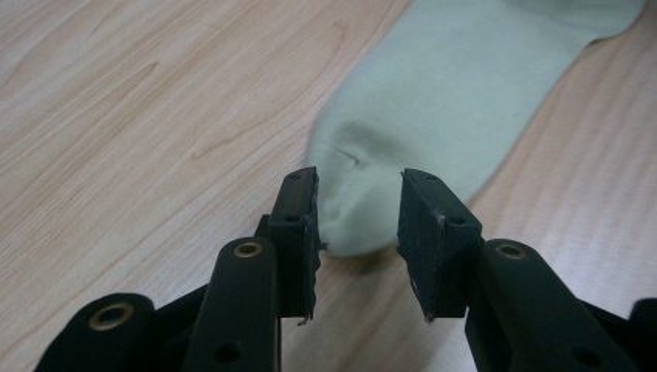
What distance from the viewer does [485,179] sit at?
0.128 meters

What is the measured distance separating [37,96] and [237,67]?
10.0 cm

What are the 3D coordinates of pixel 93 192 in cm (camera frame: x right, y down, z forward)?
(-9.8, 0.3, 13.9)

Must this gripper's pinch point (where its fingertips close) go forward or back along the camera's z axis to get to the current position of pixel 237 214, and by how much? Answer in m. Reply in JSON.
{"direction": "forward", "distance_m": 0.018}

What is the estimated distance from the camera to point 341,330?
11.0 centimetres

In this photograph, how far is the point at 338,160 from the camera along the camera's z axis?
0.381 ft

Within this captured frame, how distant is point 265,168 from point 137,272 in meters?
0.062

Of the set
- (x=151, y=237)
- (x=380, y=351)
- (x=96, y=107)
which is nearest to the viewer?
(x=380, y=351)

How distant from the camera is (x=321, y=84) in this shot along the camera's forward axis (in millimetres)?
153

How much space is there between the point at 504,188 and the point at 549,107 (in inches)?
1.75

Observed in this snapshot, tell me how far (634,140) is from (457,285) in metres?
0.115

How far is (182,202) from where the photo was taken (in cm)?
13.4

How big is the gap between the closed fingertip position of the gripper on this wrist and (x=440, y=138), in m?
0.040

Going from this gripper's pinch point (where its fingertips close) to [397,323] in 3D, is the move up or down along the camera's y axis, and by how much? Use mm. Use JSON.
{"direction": "down", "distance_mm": 39}

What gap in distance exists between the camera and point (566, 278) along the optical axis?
0.112 metres

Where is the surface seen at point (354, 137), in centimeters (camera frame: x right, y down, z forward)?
(1.0, -1.7, 11.9)

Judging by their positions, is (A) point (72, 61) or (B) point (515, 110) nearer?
(B) point (515, 110)

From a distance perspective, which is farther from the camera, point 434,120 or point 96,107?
point 96,107

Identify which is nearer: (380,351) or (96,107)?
(380,351)

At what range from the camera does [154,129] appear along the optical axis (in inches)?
5.91

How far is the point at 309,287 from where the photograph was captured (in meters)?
0.076

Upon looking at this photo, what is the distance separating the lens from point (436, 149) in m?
0.117

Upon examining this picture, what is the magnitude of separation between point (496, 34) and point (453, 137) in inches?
2.45

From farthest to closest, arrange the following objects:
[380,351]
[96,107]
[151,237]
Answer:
1. [96,107]
2. [151,237]
3. [380,351]

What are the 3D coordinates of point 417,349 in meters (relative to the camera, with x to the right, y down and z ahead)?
(0.029, 0.053, 0.107)

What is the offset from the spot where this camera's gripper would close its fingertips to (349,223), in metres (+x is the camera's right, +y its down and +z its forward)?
(-0.004, 0.005, -0.009)

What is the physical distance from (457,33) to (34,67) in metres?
0.212
